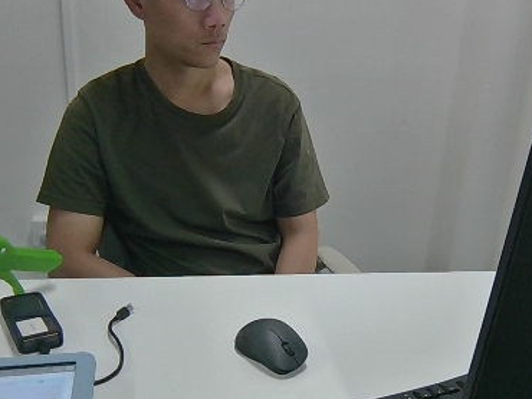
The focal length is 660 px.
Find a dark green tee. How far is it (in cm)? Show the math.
Pixel: (191, 190)
Edges: (46, 167), (318, 167)
Span in pixels = 318 − 46 = 272 px
True span ≈ 49.1 cm
Distance from the camera = focal length × true span ÷ span in pixels = 660 × 49.1 ÷ 272 = 119.1 cm
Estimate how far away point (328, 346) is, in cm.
89.1
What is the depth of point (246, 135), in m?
1.22
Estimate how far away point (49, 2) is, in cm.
192.2
